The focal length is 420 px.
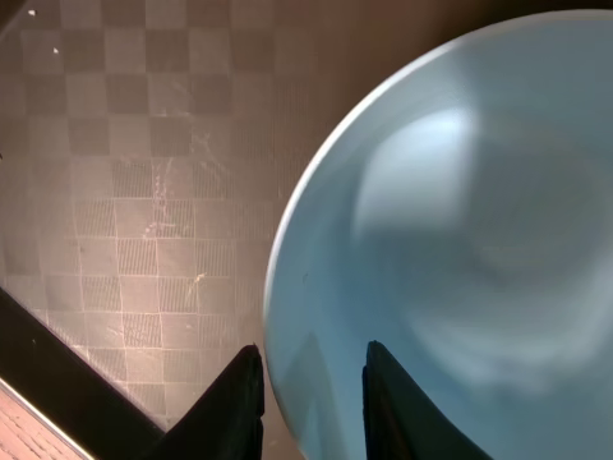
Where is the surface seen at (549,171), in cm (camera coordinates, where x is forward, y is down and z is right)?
(11.6, -1.6, 6.8)

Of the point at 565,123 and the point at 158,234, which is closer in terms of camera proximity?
the point at 565,123

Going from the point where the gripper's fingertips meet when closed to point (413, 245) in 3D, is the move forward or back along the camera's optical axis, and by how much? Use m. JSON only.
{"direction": "forward", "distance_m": 0.027}

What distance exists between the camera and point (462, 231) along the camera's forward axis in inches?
4.78

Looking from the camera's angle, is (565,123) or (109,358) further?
(109,358)

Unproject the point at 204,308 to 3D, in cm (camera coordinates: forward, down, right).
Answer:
(13.6, 2.6, -3.3)

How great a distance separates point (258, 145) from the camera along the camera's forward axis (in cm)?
12.7

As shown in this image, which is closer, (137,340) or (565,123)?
(565,123)

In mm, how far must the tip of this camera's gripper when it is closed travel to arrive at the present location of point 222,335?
51

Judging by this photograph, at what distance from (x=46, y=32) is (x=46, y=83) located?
1.5cm

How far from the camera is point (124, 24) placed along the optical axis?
120mm

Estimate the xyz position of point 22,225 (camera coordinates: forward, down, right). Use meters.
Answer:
(0.131, -0.001, -0.091)

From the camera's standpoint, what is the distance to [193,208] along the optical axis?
0.427 feet

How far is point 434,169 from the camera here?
117 millimetres

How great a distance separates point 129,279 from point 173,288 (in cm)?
1.4

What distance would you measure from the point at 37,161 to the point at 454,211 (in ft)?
0.42

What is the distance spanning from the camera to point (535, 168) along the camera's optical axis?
0.12 m

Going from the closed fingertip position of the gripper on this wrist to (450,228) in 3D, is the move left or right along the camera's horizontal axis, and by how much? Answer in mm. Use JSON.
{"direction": "right", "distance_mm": 42}

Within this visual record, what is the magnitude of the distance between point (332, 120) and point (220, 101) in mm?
34

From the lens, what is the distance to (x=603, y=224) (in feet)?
0.39

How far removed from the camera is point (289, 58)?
4.81 inches

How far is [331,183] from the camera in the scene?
0.10 meters

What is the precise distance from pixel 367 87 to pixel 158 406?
12.6 centimetres

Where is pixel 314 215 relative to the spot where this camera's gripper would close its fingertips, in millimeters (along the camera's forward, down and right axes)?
(5, -38, 2)

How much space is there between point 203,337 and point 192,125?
0.07 meters
